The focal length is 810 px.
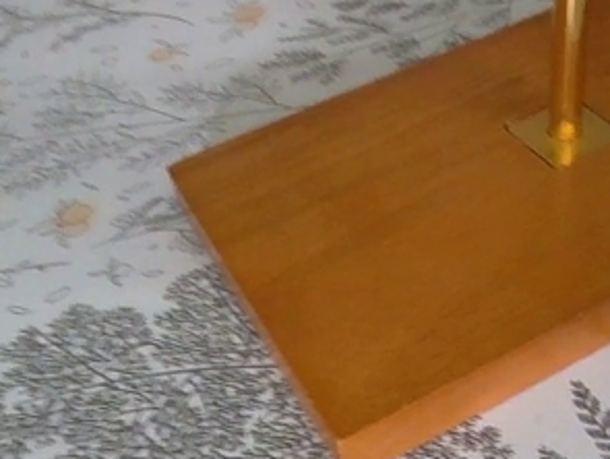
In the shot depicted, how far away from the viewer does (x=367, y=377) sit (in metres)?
0.18

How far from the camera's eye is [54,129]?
322 millimetres

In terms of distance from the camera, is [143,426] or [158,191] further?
[158,191]

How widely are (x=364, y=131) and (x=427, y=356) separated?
0.09 meters

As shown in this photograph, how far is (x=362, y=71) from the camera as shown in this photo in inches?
12.34

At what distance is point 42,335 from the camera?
0.24 metres

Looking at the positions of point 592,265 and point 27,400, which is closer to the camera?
point 592,265

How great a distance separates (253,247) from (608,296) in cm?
9.4

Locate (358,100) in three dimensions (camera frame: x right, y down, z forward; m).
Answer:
(0.018, -0.041, 0.267)

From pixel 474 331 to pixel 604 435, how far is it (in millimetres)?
39

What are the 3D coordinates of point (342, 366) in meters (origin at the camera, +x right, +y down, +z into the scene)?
(0.009, 0.032, 0.187)

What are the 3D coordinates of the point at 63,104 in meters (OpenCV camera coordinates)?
(-0.096, -0.049, 0.335)

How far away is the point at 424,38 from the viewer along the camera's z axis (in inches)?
12.73

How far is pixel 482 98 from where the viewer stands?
256 millimetres

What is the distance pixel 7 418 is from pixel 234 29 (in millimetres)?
199

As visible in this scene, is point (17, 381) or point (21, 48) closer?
point (17, 381)

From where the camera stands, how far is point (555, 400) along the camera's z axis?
0.19 m

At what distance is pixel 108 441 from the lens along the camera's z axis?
206 millimetres

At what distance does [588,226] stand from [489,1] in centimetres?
15.8

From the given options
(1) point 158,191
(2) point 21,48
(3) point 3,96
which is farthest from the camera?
(2) point 21,48

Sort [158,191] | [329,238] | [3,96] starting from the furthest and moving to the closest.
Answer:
[3,96]
[158,191]
[329,238]

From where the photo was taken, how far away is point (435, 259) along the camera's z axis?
20.8cm

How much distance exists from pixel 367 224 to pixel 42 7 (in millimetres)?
253
